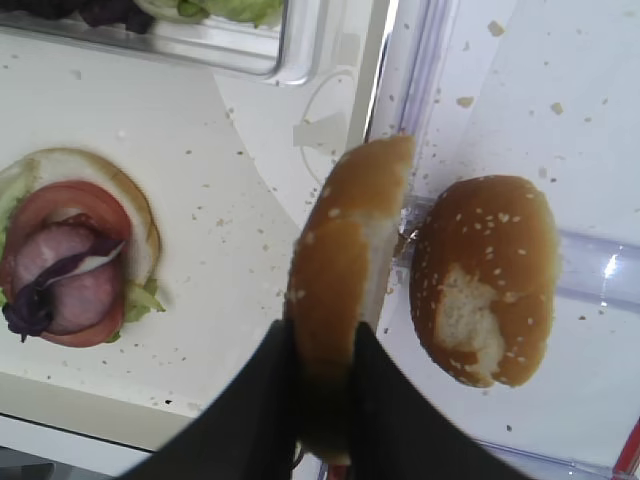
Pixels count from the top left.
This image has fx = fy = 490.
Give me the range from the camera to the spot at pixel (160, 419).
310 mm
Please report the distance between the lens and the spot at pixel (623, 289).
250 mm
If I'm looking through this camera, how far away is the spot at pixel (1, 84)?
256 mm
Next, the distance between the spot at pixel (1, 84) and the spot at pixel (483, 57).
243 mm
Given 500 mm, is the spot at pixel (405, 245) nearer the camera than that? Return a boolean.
True
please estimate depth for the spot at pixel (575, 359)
266 mm
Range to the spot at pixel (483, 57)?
223 mm
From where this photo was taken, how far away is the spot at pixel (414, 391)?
85 mm
